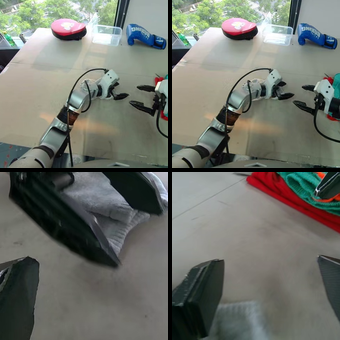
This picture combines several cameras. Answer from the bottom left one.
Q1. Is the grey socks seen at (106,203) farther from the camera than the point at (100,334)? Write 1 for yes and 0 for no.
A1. 1

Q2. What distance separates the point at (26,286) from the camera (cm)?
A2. That's 8.6cm.

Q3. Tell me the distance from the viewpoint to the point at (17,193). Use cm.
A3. Roughly 15.2cm.

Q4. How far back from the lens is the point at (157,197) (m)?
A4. Its depth is about 0.178m.

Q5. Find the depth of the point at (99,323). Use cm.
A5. Maybe 16.4cm.

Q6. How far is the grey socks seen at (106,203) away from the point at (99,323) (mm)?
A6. 106mm or so.

